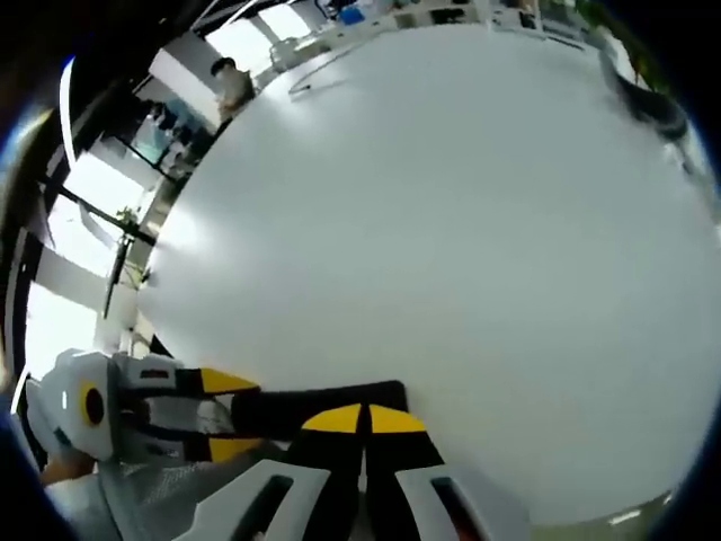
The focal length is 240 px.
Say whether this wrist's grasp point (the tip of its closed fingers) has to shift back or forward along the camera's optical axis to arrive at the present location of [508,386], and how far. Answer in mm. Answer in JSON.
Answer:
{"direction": "back", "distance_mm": 20}

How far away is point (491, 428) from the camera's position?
0.10 m

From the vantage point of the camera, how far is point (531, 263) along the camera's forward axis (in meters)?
0.12

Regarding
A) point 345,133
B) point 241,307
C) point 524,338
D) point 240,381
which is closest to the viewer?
point 524,338

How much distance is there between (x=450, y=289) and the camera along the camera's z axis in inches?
5.57

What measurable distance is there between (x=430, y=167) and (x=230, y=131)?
0.80m

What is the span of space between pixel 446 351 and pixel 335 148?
24.9 cm

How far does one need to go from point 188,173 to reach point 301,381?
98.08 inches

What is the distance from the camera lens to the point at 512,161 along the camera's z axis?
0.485ft

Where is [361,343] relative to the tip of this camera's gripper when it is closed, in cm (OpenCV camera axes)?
(-1.3, -2.1, 2.7)

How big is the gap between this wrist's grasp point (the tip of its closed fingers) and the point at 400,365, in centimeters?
1.9

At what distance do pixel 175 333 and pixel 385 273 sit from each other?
333mm

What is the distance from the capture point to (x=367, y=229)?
0.601 ft

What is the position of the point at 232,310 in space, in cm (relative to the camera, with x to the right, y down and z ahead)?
(-13.7, 2.0, 22.4)

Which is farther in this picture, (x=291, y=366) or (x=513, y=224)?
(x=291, y=366)

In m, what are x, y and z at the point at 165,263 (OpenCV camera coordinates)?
(-0.454, -0.064, 0.406)

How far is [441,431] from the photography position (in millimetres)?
115

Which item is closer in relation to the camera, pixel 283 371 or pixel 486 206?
pixel 486 206

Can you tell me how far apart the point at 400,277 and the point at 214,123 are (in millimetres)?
4480

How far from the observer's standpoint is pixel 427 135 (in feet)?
0.64

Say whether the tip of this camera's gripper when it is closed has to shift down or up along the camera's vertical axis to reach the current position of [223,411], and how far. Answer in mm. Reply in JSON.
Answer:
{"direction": "down", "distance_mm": 63}

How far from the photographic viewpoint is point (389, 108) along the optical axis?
0.777 ft

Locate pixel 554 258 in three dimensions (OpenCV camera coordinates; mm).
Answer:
(123, -21, 116)

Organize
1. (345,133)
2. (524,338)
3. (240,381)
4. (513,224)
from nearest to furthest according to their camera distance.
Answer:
(524,338), (513,224), (240,381), (345,133)

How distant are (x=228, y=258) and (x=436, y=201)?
0.24 meters

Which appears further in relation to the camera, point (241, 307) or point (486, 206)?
point (241, 307)

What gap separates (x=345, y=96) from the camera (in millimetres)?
305
